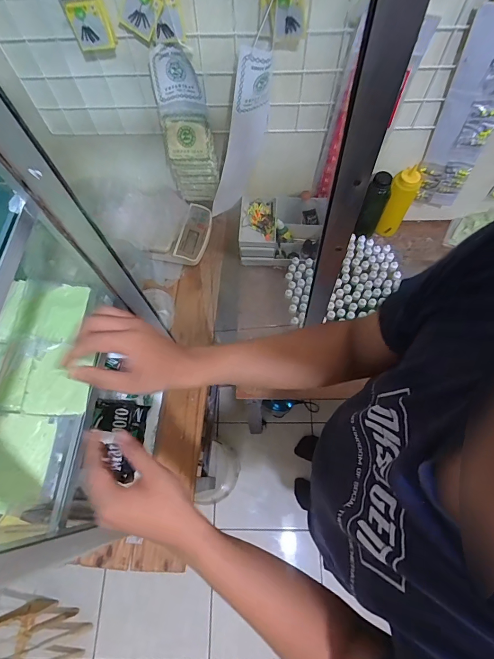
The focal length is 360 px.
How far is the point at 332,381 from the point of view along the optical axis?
1.636 feet

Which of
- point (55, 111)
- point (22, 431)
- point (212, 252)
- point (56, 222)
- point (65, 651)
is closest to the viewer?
point (56, 222)

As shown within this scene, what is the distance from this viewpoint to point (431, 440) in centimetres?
26.1

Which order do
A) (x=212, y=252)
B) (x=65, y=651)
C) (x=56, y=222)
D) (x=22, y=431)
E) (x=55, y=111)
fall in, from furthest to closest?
(x=65, y=651), (x=212, y=252), (x=55, y=111), (x=22, y=431), (x=56, y=222)

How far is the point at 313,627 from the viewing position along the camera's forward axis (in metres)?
0.36

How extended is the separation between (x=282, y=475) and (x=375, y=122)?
125.3 centimetres

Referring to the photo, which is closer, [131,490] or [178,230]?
[131,490]

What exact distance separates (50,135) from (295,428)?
49.19 inches

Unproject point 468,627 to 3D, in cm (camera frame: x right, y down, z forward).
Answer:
(12.8, 17.2, 20.6)

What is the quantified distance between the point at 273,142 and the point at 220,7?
24.8 centimetres

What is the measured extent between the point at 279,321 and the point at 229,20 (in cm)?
58.0

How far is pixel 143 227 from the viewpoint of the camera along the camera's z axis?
797mm

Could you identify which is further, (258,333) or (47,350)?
(258,333)

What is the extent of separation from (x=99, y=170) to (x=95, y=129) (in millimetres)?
80

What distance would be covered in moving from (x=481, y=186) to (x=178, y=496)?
3.059ft

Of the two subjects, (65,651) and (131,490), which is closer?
(131,490)

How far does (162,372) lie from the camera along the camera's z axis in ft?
1.27

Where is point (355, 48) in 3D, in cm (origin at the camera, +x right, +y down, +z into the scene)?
(16.7, -43.2, 55.0)

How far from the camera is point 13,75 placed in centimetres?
62.1

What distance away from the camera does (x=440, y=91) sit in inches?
24.91

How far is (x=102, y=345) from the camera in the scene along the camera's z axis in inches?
14.89

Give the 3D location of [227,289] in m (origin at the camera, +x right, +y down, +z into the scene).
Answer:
(-0.048, -0.097, 0.876)

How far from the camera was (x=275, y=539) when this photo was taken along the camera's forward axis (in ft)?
4.39
